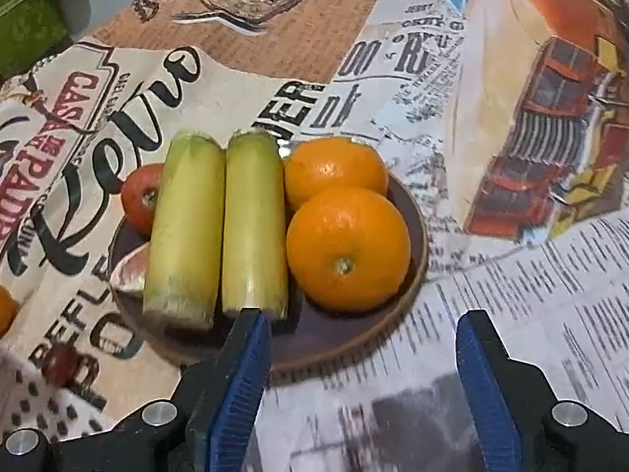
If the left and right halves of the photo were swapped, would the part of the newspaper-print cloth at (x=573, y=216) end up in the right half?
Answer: No
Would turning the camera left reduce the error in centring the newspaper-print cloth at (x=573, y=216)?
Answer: No
